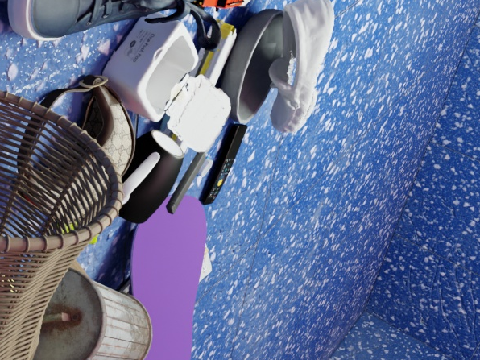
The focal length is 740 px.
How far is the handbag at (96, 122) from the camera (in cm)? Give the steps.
Opposite edges: (51, 90), (130, 161)
Real span across the line of sight ≈ 11.9 cm
Span in pixels = √((130 - 51)² + (161 - 90)²) = 106 px
Depth = focal length × real span / span in pixels = 740 × 11.9 / 106 = 83.1 cm
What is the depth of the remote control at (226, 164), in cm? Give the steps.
Opposite edges: (239, 123), (206, 204)
Real span across the line of sight ≈ 14.8 cm
Span in pixels = √((239 - 206)² + (204 - 123)²) = 87 px
Depth = focal length × real span / span in pixels = 740 × 14.8 / 87 = 125.9 cm
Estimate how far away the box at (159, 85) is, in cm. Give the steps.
Opposite edges: (120, 44), (223, 127)
Real span across the line of sight ≈ 16.4 cm
Span in pixels = √((223 - 120)² + (127 - 44)²) = 132 px
Depth = focal length × real span / span in pixels = 740 × 16.4 / 132 = 91.9 cm
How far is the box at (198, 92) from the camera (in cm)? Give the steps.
Opposite edges: (235, 29), (177, 144)
Real span across the line of sight ≈ 17.7 cm
Span in pixels = √((235 - 177)² + (144 - 29)²) = 129 px
Depth = focal length × real span / span in pixels = 740 × 17.7 / 129 = 101.5 cm
